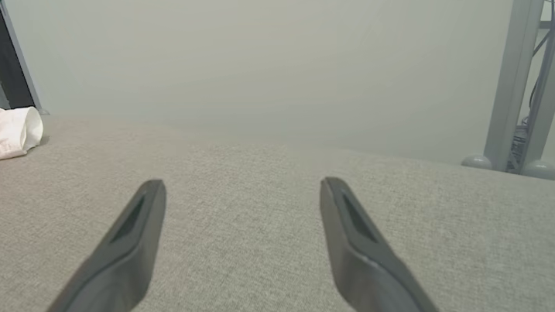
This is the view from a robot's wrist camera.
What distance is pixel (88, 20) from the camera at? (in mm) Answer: 673
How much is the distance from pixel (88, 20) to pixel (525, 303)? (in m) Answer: 0.749
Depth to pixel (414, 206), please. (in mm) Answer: 252
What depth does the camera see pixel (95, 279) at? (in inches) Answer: 2.8
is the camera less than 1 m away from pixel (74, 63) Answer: yes
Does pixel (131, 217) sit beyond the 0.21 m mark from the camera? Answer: no
